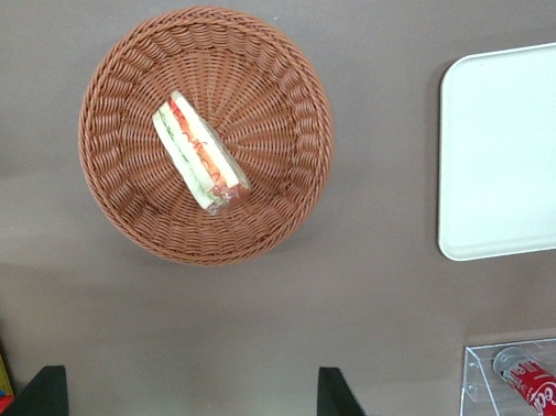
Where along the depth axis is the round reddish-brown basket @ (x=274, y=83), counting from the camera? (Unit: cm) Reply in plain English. Along the camera's viewing axis, the round reddish-brown basket @ (x=274, y=83) is 50.7 cm out.
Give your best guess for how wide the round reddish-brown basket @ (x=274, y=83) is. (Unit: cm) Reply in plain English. The real width of the round reddish-brown basket @ (x=274, y=83) is roughly 28.9 cm.
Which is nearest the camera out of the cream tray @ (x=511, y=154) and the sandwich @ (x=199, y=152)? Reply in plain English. When the cream tray @ (x=511, y=154) and the sandwich @ (x=199, y=152) are compared by distance to the camera, the closer is the sandwich.
